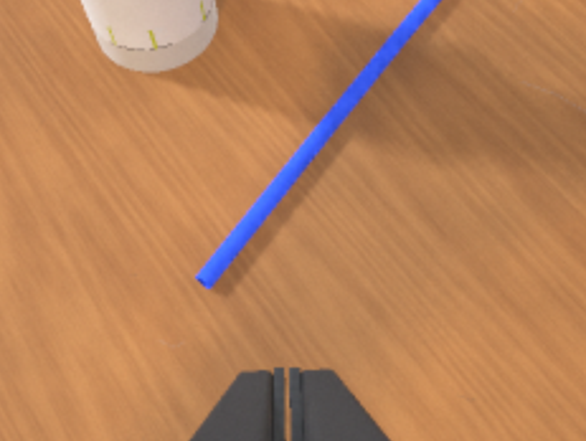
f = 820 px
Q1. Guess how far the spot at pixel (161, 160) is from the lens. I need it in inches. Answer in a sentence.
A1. In this image, the depth of the spot at pixel (161, 160) is roughly 12.5 inches.

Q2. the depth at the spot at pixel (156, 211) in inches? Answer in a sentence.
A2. Along the camera's viewing axis, the spot at pixel (156, 211) is 12.1 inches out.

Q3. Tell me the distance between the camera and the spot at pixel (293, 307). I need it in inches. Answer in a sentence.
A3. The estimated depth of the spot at pixel (293, 307) from the camera is 11.4 inches.

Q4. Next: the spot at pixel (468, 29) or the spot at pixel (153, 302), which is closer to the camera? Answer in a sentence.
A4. Checking the spot at pixel (468, 29) against the spot at pixel (153, 302), the one with less depth is the spot at pixel (153, 302).

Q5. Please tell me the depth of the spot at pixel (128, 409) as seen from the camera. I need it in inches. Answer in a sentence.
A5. Looking through the camera, the spot at pixel (128, 409) is about 10.9 inches away.

